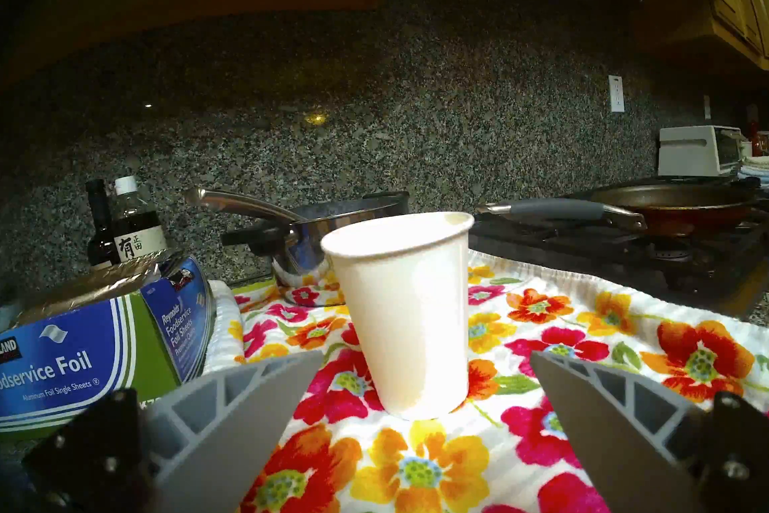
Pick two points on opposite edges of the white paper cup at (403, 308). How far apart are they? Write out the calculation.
Real span: about 12.4 cm
Endpoints: (396, 216), (412, 419)
Span in the image = sqrt((412 - 396)^2 + (419 - 216)^2) = 204 px
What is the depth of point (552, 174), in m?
0.853
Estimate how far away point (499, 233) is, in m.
0.523
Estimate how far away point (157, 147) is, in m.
0.454
